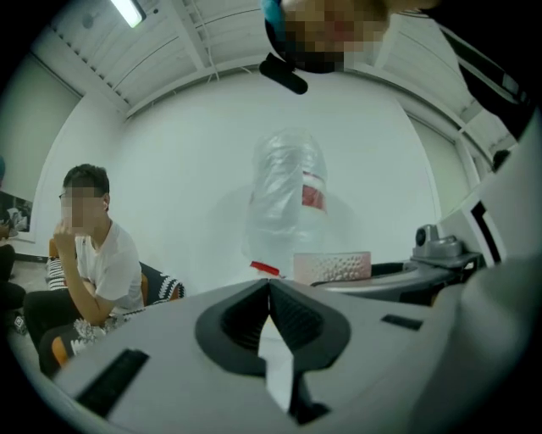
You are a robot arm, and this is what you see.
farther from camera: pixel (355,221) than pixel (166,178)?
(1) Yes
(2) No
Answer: 2
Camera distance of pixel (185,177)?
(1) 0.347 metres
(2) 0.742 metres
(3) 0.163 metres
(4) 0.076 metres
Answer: 2
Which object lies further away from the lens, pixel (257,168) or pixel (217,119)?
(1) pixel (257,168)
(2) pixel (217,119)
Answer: 2
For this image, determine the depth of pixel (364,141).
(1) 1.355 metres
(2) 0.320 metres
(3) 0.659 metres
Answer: 3
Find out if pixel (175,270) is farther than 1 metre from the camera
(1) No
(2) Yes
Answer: 1
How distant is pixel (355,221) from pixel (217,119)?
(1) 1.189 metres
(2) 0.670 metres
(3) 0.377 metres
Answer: 1
